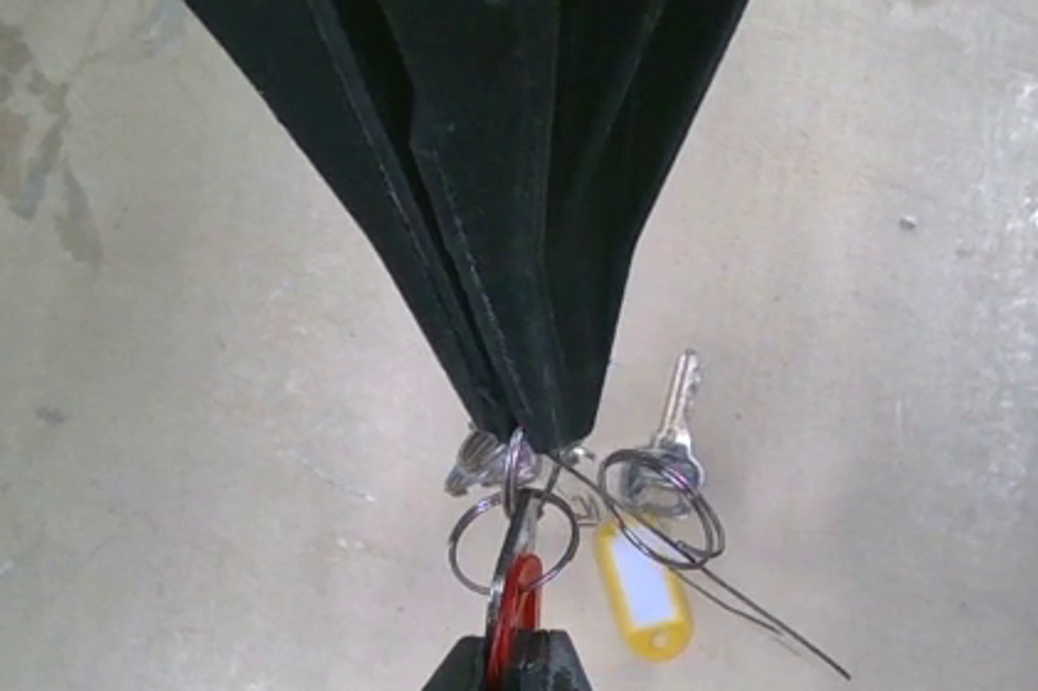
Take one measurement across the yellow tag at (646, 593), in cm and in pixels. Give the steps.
True size: about 3.9 cm
Opposite edges: (632, 543), (666, 659)
Size in the image = sqrt((666 - 632)^2 + (659 - 543)^2) = 121 px
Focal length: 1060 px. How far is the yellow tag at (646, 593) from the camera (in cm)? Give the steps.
Depth = focal length * true size / size in the image = 1060 * 3.9 / 121 = 34.2 cm
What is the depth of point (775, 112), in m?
0.347
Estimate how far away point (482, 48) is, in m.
0.091
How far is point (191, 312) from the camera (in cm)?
35.5
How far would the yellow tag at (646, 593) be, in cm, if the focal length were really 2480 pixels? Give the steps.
Depth = focal length * true size / size in the image = 2480 * 3.9 / 121 = 79.9 cm
